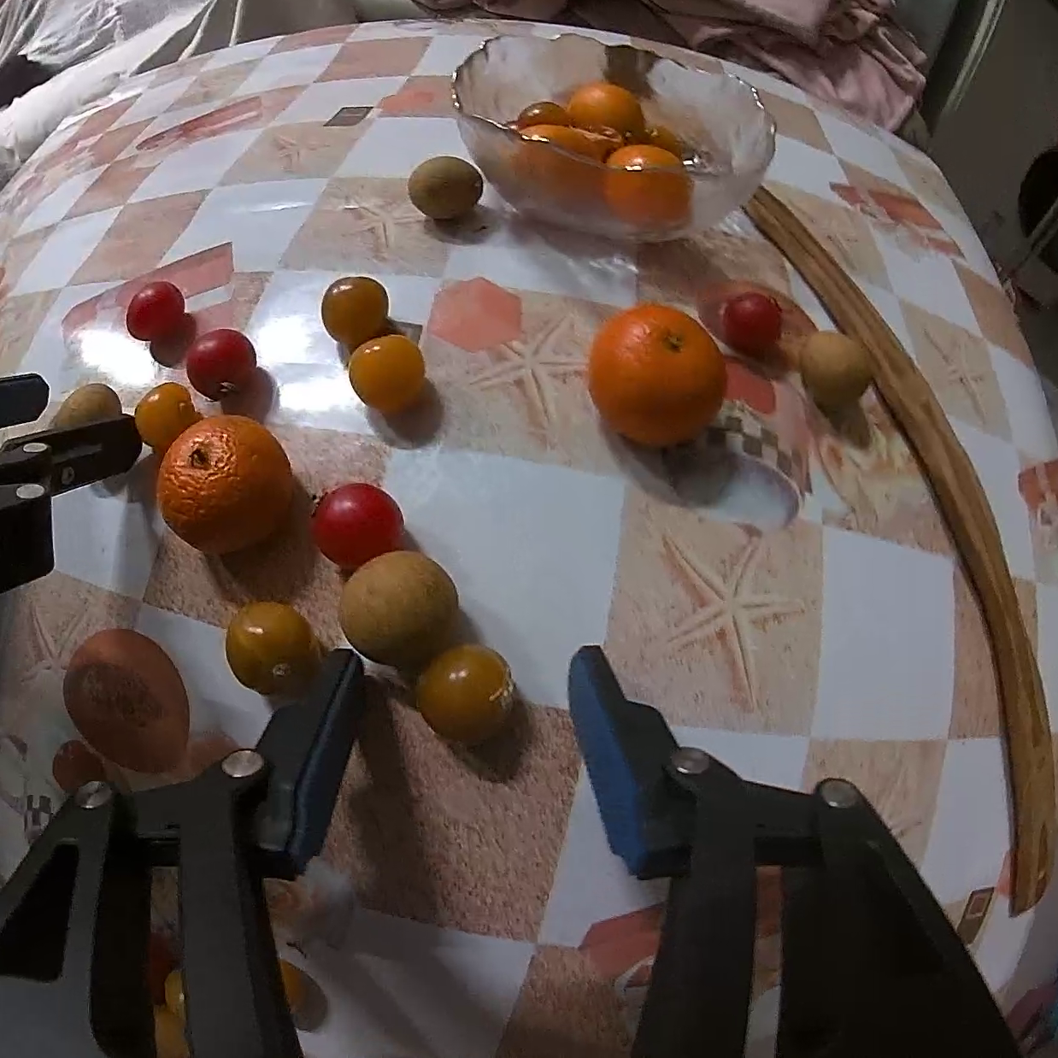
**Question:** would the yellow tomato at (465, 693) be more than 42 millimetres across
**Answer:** No.

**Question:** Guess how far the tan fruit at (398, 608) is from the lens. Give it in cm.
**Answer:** Approximately 10.9 centimetres.

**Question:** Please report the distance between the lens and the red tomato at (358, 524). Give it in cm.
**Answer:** It's roughly 12.1 centimetres from the lens.

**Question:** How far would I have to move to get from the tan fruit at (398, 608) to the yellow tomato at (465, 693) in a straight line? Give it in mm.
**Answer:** Somewhere around 23 millimetres.

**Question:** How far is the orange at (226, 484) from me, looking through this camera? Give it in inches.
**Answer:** Depth: 4.5 inches.

